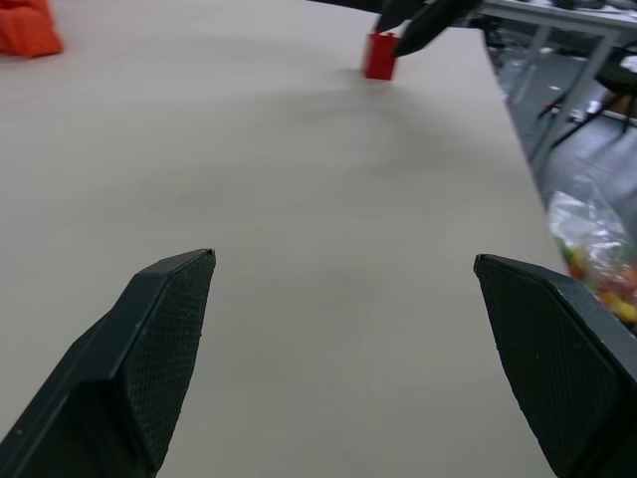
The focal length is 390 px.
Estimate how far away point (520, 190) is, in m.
0.295
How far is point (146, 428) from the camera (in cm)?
6.2
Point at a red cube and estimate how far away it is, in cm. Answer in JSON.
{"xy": [378, 56], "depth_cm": 42.3}
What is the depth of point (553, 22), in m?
1.223
